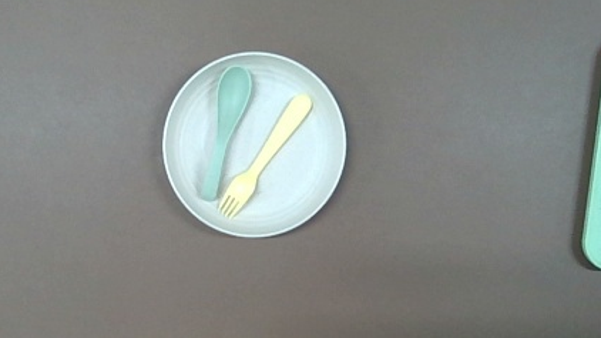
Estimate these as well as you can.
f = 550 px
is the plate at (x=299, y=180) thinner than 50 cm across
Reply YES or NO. YES
